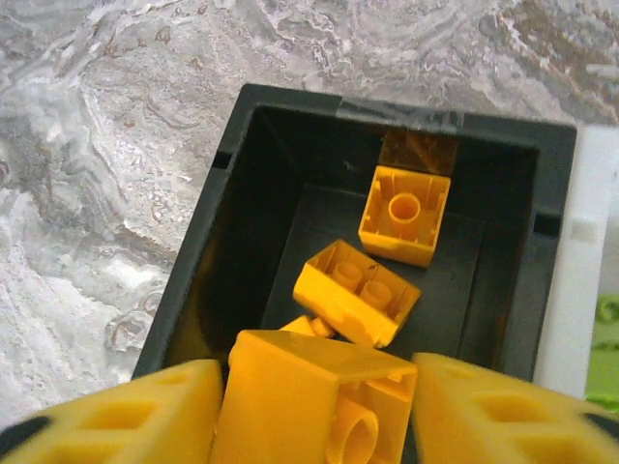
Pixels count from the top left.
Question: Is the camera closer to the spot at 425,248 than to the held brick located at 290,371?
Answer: No.

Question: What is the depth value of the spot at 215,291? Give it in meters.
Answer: 0.152

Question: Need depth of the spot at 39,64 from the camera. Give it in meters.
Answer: 0.303

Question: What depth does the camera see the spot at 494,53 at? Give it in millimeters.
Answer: 214

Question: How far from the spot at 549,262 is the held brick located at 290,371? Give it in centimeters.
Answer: 8.3

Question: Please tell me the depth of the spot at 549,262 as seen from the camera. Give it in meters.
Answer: 0.108

